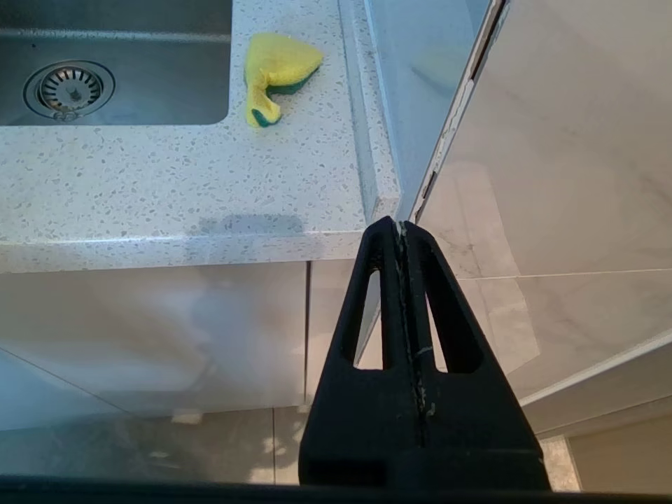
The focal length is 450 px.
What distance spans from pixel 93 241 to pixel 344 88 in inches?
8.40

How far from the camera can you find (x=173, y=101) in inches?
24.64

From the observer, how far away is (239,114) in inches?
13.52

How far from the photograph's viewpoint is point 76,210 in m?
0.297

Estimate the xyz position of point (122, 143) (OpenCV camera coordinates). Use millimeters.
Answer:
(-149, -75, 324)

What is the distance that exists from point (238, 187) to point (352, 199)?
78 millimetres

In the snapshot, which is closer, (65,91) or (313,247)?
(313,247)

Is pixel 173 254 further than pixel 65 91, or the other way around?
pixel 65 91

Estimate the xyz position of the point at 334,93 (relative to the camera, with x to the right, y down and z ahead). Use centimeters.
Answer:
(0.0, -12.5, 35.9)

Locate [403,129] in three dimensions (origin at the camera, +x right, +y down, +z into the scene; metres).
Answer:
(0.039, -0.071, 0.261)

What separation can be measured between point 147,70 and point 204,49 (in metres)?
0.087

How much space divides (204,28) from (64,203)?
48.6 cm

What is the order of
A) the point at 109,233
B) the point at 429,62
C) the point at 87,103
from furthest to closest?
the point at 87,103 > the point at 109,233 > the point at 429,62

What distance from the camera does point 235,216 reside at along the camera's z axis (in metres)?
0.301

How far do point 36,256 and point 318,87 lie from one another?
0.752 ft

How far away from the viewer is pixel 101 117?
1.993 feet

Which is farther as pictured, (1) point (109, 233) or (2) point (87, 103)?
(2) point (87, 103)

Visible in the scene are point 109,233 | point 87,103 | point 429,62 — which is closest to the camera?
point 429,62

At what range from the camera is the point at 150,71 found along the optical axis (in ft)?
2.134

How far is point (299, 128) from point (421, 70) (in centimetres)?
13.7

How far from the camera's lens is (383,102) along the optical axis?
0.301m

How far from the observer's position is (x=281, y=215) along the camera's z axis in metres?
0.304

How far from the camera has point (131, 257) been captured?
29.8cm
